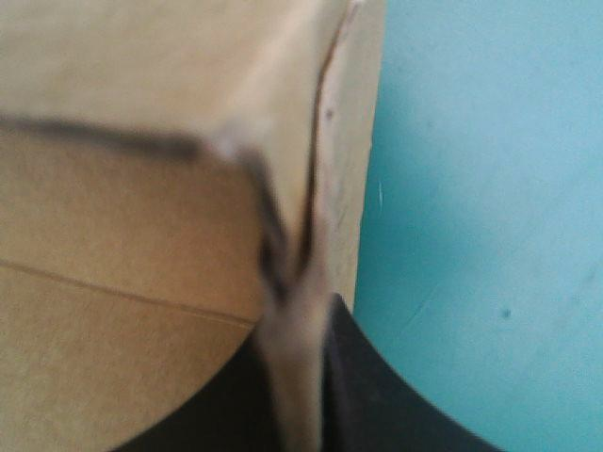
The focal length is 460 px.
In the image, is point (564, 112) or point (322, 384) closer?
point (322, 384)

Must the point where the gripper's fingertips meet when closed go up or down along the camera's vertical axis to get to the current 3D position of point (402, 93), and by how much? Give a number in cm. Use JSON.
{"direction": "up", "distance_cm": 8.4}

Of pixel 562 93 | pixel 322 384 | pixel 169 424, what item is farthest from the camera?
pixel 562 93

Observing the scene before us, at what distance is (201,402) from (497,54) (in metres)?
0.20

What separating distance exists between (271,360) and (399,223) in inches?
5.82

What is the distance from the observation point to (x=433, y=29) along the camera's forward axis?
21.5 cm

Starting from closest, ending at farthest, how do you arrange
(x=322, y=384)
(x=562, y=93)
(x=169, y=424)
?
(x=169, y=424) < (x=322, y=384) < (x=562, y=93)

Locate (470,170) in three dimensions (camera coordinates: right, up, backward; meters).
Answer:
(0.078, 0.015, -0.215)

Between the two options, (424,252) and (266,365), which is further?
(424,252)

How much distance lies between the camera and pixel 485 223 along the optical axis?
0.21 m

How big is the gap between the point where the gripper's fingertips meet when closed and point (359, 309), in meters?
0.11

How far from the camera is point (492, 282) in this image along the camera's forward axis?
216mm

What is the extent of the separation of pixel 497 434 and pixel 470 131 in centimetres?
14.1

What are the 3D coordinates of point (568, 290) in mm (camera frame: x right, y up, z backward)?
(119, -38, -208)

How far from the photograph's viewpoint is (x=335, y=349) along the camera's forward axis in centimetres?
8.9

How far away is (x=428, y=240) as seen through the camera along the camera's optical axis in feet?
0.72

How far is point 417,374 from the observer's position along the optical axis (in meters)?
0.22

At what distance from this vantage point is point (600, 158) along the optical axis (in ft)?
0.67

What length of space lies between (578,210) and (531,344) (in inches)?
2.51

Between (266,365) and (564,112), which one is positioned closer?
(266,365)

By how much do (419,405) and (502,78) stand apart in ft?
0.58

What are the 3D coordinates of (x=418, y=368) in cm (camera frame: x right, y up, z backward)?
(5.6, -7.8, -22.3)

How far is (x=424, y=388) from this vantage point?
225mm

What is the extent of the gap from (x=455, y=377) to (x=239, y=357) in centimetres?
16.9

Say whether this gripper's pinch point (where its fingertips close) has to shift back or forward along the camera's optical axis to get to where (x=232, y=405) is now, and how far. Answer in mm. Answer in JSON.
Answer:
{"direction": "back", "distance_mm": 52}

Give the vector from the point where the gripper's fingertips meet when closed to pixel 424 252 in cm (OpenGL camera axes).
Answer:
(5.8, 0.9, -9.9)

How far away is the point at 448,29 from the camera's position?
213mm
